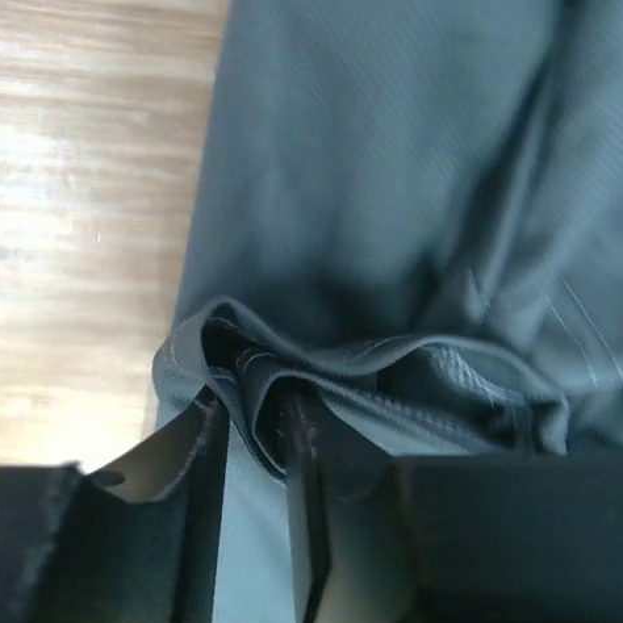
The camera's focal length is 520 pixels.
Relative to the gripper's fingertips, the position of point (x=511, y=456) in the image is lower.
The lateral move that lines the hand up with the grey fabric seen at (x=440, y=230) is 4.8 cm to the right.
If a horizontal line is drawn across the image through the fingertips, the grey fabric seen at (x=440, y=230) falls above it.
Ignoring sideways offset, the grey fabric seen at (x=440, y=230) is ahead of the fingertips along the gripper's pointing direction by 2.2 cm.
